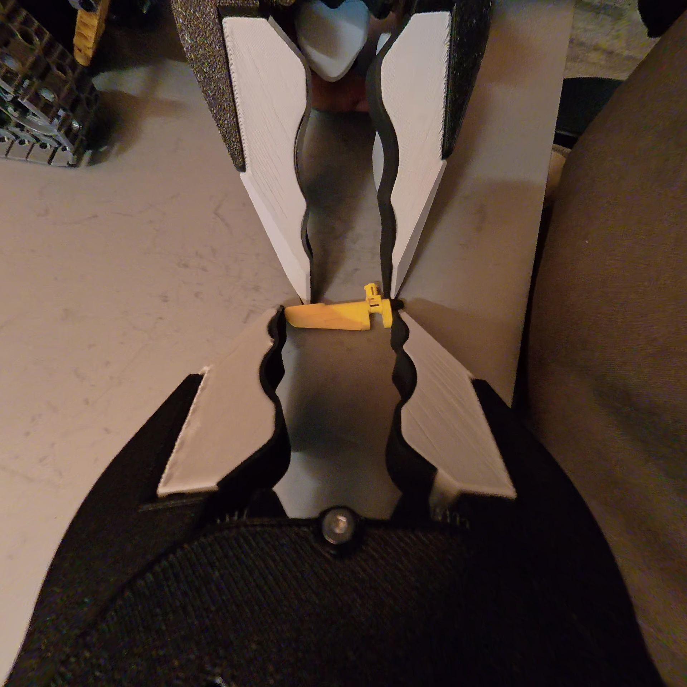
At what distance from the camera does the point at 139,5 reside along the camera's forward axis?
17.6cm

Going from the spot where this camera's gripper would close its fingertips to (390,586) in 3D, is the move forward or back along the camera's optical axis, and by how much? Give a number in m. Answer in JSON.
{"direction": "back", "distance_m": 0.108}

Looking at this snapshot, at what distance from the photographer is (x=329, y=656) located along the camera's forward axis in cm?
3.8

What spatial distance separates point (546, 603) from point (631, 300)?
12.2 cm

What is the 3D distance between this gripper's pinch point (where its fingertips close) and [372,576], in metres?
0.119

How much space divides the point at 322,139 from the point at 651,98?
0.160m

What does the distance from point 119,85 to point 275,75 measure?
0.163m

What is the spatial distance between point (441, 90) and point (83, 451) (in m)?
0.211

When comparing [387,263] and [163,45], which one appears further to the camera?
[163,45]

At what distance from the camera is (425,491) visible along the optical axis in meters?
0.068

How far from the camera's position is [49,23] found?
15.3 centimetres

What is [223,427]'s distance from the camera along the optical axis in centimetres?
7.5

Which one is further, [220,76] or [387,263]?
[387,263]

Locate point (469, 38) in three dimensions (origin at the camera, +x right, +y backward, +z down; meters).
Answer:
(0.042, -0.096, -0.101)

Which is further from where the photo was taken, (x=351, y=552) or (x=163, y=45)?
(x=163, y=45)

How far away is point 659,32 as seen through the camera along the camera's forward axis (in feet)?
0.634

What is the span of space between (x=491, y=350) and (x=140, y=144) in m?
0.234

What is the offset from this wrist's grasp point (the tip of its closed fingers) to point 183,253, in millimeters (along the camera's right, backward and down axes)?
(-88, -5, -35)

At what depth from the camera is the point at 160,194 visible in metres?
0.165

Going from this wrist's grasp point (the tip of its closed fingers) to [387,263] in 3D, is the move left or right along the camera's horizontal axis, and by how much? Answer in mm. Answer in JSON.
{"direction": "right", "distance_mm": 21}

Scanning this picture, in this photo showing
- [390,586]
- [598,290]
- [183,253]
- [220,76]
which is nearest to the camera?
[390,586]

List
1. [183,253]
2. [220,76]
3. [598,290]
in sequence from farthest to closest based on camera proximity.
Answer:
1. [183,253]
2. [598,290]
3. [220,76]

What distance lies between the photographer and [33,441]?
0.134 meters

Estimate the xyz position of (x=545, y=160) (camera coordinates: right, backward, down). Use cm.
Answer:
(12.6, -18.0, -11.4)

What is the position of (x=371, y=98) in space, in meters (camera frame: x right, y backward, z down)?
(0.011, -0.107, -0.091)

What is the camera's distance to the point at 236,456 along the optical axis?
68mm

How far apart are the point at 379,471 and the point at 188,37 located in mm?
175
